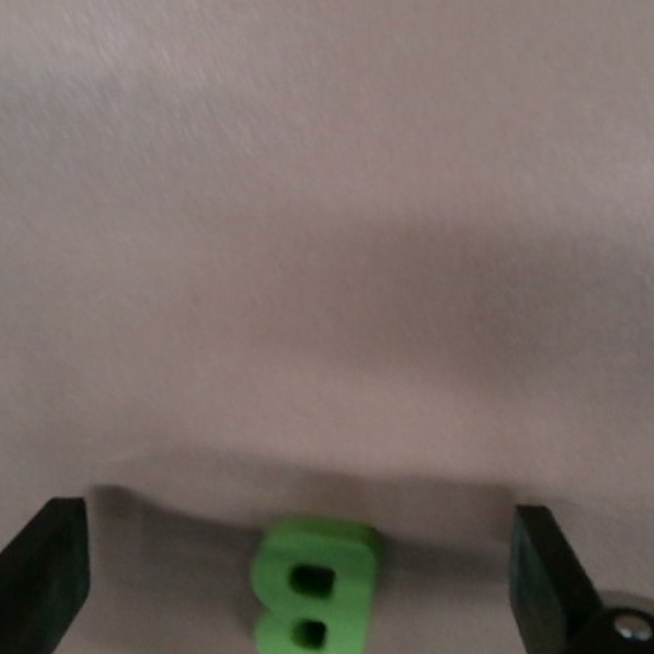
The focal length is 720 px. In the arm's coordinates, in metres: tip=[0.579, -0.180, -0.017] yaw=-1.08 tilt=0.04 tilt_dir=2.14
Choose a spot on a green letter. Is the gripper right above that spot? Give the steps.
Green letter: at (311, 591)
Spot straight below the gripper: (300, 538)
Gap right in the image ≈ 0.004 m
Gap up in the image ≈ -0.003 m
Image right, in the arm's axes = (cos(yaw), sin(yaw)) = (cos(-1.08), sin(-1.08)) = (0.471, -0.882)
Image up, in the arm's axes = (-sin(yaw), cos(yaw)) = (0.882, 0.471)
Move = gap right * image right + gap up * image up = 0.004 * (0.471, -0.882) + (-0.003) * (0.882, 0.471) = (-0.001, -0.005) m
Goal = tip + move = (0.579, -0.180) + (-0.001, -0.005) = (0.578, -0.185) m
Distance to move = sqrt((-0.001)^2 + (-0.005)^2) = 0.005 m
Lined up (within 0.02 m)? 0.005 < 0.02, so yes
